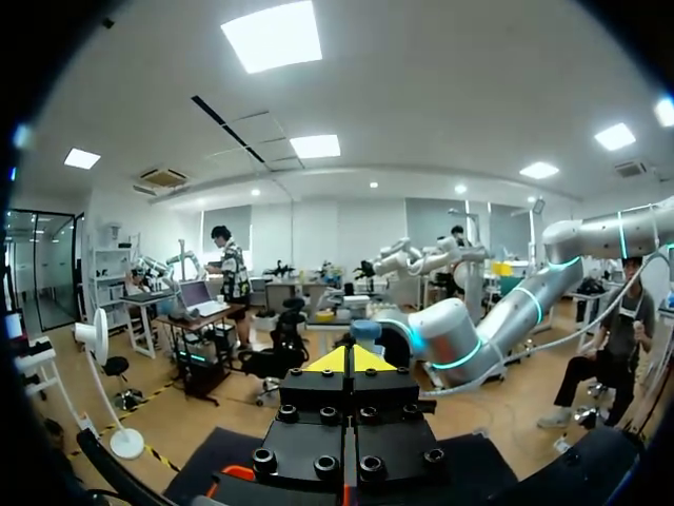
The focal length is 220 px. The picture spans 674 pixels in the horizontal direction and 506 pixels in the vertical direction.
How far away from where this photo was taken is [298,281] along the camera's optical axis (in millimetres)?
4010

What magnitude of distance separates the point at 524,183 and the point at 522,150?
163.7 cm

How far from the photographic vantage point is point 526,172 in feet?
9.05

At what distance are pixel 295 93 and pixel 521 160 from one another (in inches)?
131.38

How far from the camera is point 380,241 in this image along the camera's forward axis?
4877 millimetres

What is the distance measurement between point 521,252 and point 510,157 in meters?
3.46

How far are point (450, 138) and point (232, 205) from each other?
4771mm

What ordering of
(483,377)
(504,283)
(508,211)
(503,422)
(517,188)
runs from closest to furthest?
(483,377) < (503,422) < (504,283) < (517,188) < (508,211)

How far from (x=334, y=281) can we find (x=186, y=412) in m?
3.02

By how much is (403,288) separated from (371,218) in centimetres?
170.6

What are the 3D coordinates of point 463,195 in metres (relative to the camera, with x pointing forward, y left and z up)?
(4.487, -2.666, 1.573)

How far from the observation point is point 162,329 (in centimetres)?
272.3

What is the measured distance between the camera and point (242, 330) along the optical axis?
238.0cm

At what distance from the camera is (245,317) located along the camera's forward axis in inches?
95.23

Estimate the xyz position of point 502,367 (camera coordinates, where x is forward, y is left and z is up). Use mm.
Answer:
(1615, -1503, -1004)

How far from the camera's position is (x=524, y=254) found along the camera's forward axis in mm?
4713

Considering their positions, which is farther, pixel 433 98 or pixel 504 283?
pixel 504 283

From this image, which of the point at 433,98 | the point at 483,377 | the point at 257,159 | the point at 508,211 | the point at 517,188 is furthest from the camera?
the point at 508,211

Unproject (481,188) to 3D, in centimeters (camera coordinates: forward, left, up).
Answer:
(383.4, -276.2, 156.4)

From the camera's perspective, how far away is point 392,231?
4.88 metres

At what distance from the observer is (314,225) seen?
491.5 cm

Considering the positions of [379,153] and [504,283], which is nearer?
[504,283]

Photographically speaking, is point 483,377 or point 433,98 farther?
point 433,98
